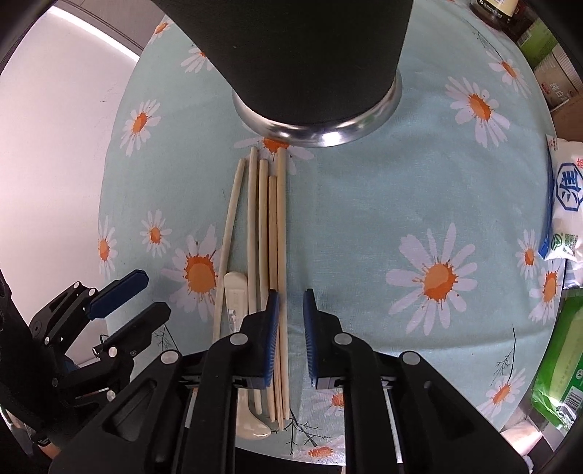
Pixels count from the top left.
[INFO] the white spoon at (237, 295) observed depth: 137 mm.
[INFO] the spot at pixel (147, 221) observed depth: 156 mm.
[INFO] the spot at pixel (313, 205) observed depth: 127 mm.
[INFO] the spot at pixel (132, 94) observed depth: 163 mm.
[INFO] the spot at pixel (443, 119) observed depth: 105 mm.
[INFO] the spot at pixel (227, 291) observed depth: 138 mm.
